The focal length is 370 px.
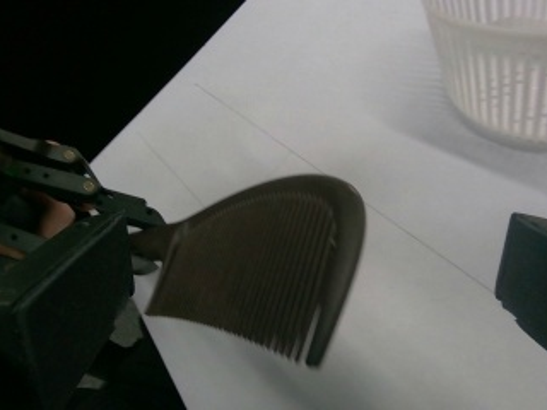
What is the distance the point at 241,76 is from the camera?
1.385ft

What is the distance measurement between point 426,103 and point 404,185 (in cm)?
7.4

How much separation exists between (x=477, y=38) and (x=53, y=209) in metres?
0.264

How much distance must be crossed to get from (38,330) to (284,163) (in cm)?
28.5

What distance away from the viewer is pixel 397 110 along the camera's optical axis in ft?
0.984

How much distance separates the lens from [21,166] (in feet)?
0.649

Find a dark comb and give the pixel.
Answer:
[267,263]

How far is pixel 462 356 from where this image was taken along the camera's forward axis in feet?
0.674

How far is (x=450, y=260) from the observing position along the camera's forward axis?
0.230 m

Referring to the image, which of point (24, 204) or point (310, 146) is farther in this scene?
point (310, 146)

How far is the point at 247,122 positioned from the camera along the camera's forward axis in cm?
38.3

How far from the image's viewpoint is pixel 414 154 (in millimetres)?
275

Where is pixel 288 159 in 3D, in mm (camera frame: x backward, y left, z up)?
(-334, -13, 41)

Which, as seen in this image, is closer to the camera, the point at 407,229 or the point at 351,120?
the point at 407,229

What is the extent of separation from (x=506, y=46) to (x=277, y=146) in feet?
0.663

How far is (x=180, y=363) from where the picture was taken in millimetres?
294

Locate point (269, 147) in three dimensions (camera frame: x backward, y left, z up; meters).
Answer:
(-0.351, 0.004, 0.054)
